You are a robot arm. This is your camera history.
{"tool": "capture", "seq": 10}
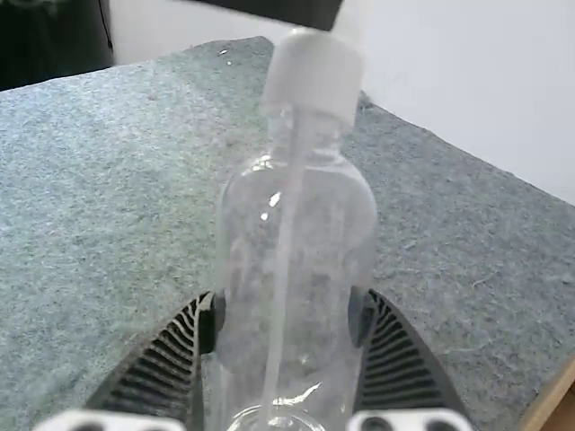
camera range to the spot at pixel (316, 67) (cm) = 10.4
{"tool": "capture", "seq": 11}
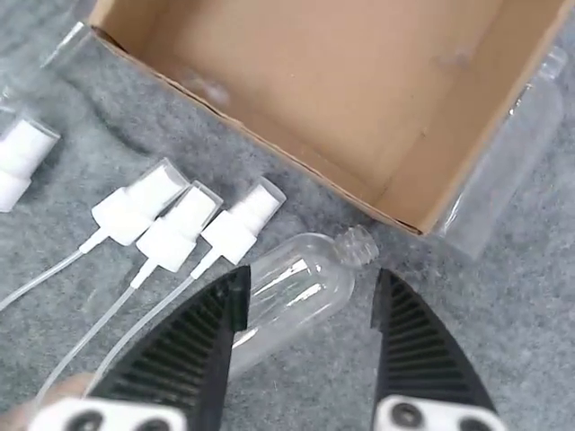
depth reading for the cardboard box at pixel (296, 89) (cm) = 20.5
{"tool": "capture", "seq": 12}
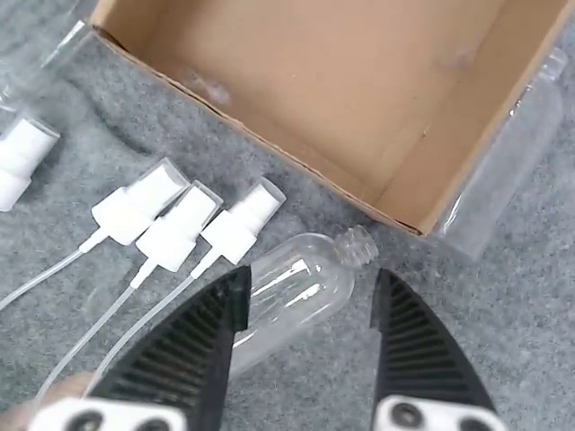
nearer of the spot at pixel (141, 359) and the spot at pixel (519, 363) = spot at pixel (141, 359)
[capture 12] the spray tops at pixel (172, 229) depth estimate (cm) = 19.0
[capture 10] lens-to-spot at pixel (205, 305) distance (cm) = 11.6
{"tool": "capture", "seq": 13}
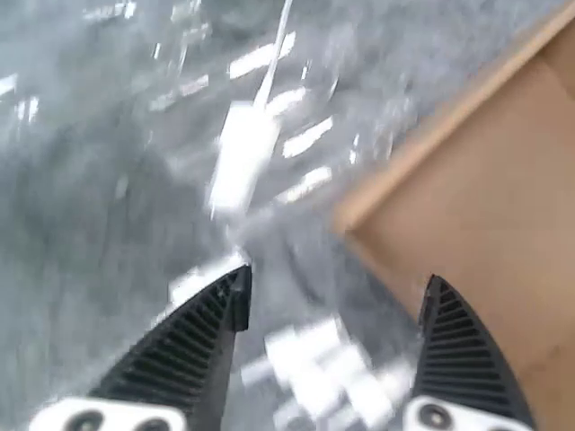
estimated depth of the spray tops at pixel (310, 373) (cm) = 22.0
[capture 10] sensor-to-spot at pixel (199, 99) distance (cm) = 45.4
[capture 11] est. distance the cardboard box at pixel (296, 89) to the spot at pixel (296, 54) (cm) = 1.7
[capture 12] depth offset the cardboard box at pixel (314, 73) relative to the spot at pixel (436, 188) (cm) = 2.9
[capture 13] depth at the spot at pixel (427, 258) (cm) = 22.6
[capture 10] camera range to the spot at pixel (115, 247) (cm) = 30.3
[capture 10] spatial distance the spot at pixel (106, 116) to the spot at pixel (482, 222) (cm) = 38.0
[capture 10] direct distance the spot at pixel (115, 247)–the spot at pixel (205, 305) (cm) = 21.7
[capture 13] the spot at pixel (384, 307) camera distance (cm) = 22.6
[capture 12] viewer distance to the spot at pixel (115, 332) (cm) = 20.8
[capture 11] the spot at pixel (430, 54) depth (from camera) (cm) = 21.4
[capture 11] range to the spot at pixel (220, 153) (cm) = 20.4
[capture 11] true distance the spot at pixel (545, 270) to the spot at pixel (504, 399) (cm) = 8.4
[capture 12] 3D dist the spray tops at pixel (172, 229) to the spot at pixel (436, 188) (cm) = 12.1
